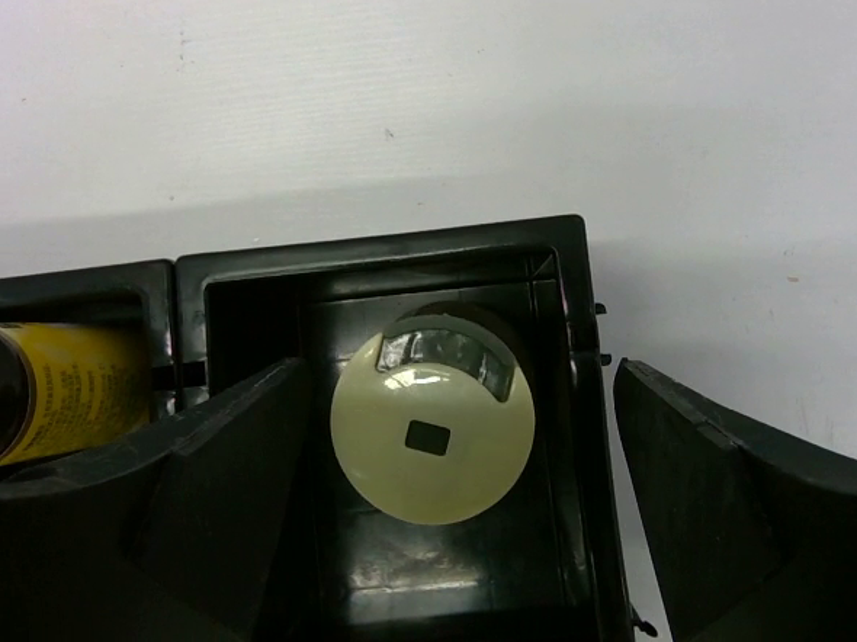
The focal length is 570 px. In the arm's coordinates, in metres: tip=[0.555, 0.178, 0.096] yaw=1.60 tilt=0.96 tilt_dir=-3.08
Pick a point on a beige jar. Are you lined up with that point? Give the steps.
Beige jar: at (432, 432)
Going straight down, the gripper lands at: (458, 371)
Offset right in the picture ≈ -0.004 m
Offset up in the picture ≈ -0.013 m
Picture right, in the arm's axes = (cos(yaw), sin(yaw)) = (cos(1.60), sin(1.60)) = (-0.029, 1.000)
Picture up, in the arm's axes = (-sin(yaw), cos(yaw)) = (-1.000, -0.029)
Move = offset right × picture right + offset up × picture up = -0.004 × (-0.029, 1.000) + (-0.013) × (-1.000, -0.029) = (0.013, -0.004) m
New position = tip + move = (0.555, 0.178) + (0.013, -0.004) = (0.568, 0.174) m
Length of the move = √(0.013² + (-0.004)²) = 0.014 m
Lined up (within 0.02 m)? 0.014 < 0.02, so yes
